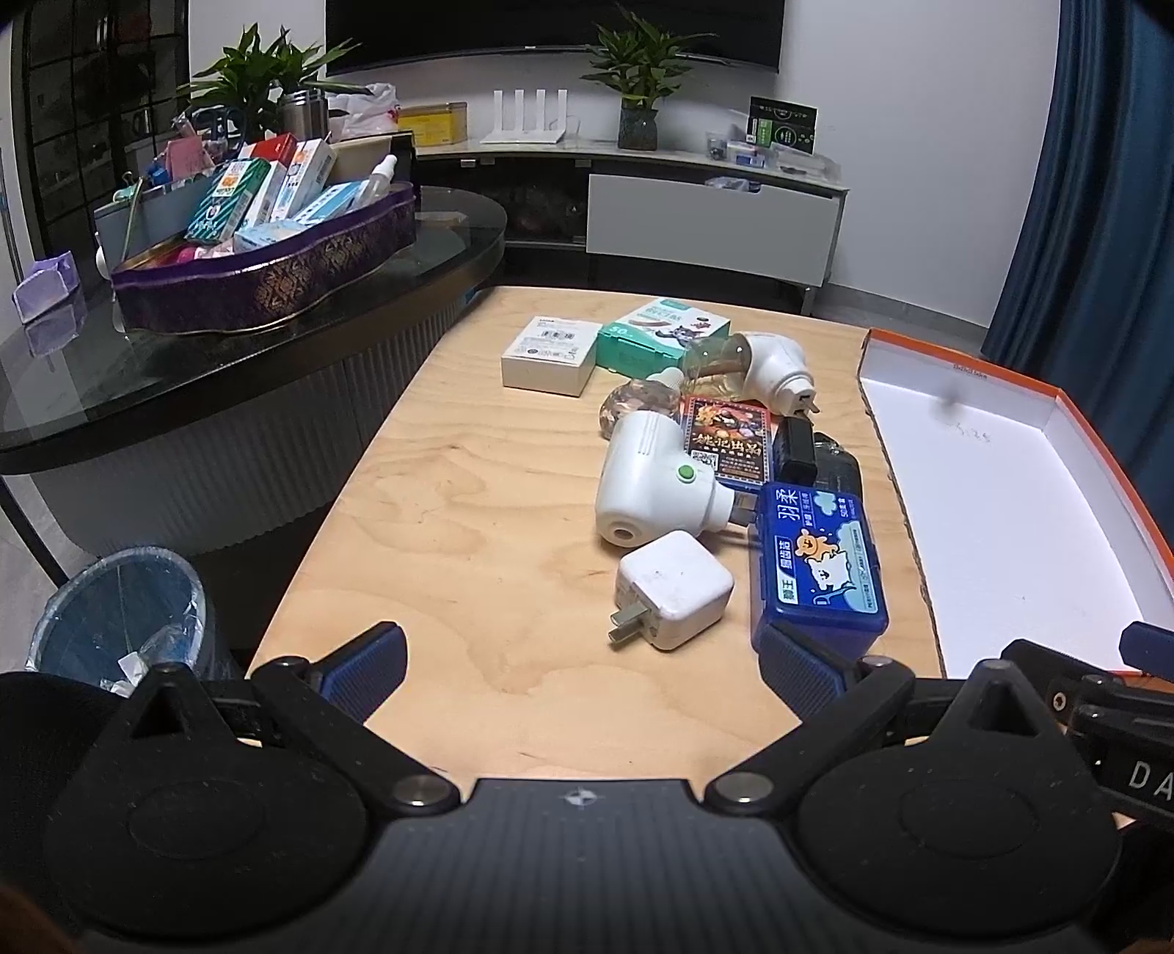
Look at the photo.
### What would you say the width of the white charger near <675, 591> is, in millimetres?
50 millimetres.

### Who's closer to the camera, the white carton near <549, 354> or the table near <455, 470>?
The table.

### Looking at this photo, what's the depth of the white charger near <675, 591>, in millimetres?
224 millimetres.

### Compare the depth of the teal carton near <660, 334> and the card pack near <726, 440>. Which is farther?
The teal carton.

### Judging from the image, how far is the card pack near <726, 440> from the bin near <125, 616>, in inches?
22.4 inches.

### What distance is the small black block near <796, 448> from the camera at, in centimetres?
29.1 centimetres.

